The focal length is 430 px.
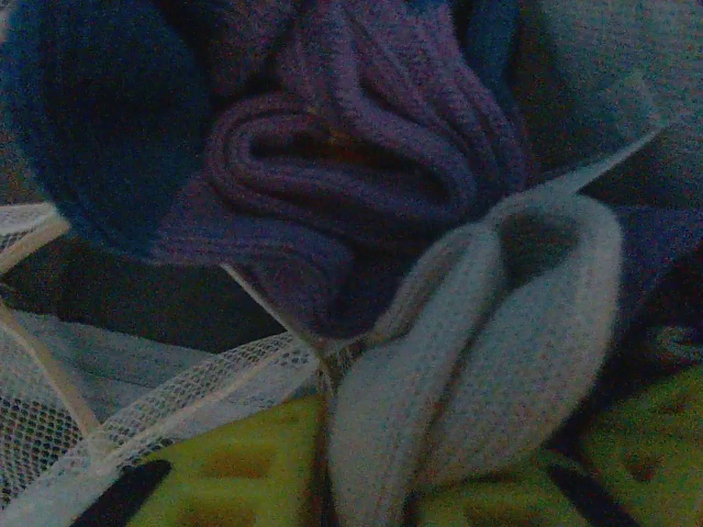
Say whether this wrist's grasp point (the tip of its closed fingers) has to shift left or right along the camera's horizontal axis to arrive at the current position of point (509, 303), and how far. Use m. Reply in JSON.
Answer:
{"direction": "right", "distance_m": 0.019}

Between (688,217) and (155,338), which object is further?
(155,338)

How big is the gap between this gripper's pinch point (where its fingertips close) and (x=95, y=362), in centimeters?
9.1

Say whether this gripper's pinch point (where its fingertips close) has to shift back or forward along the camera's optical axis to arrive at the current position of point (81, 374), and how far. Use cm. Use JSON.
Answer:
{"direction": "forward", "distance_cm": 4.0}

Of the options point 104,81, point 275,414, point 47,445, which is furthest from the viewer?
point 47,445

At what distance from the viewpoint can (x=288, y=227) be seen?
0.065 m

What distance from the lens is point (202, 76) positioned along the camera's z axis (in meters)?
0.064

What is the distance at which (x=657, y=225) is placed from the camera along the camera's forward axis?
6.2cm

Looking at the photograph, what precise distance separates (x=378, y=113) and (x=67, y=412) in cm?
13.2

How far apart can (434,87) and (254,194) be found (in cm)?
3.2

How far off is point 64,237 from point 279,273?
0.341 feet

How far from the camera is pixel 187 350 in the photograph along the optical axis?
0.134 metres

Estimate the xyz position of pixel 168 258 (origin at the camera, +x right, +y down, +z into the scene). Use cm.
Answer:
(-2.5, -0.1, 5.7)

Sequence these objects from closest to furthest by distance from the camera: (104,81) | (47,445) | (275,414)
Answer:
(104,81) < (275,414) < (47,445)

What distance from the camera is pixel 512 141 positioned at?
6.9cm

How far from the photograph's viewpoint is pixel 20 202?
0.425 ft

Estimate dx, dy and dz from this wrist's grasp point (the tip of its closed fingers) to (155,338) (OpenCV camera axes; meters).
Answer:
(-0.063, -0.010, 0.042)

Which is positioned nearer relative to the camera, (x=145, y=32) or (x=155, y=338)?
(x=145, y=32)

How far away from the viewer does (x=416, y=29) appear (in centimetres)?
6.4

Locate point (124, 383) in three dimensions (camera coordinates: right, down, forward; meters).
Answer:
(-0.071, 0.038, 0.132)

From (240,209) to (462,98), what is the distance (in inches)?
1.51

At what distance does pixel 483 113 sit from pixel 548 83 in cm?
2.4

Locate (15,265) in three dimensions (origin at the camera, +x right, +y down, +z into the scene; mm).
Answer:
(-103, 1, 130)

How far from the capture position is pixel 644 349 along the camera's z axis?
0.237 feet

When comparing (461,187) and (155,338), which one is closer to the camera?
(461,187)

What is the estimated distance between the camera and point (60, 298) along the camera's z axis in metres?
0.135

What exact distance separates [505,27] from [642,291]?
0.160 ft
